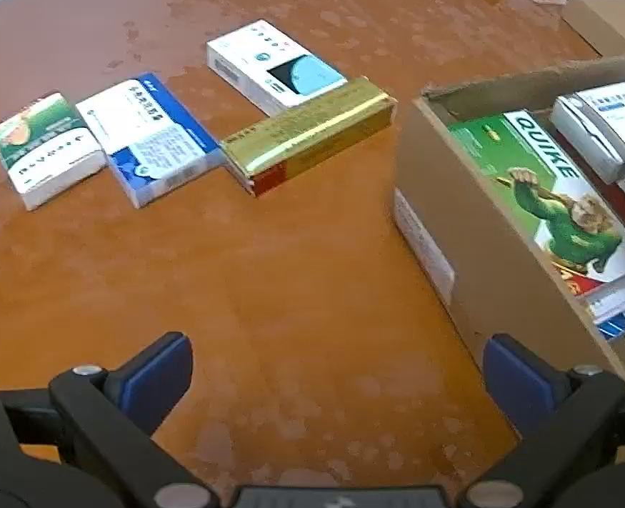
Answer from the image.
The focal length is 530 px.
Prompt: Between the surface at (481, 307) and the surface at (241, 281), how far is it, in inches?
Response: About 5.5 in

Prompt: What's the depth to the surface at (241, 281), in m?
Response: About 0.312 m

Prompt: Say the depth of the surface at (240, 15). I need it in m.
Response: About 0.480 m

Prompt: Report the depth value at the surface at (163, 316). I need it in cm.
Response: About 29.7 cm

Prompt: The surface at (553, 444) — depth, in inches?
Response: About 2.8 in

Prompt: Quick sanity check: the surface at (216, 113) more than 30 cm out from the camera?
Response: Yes

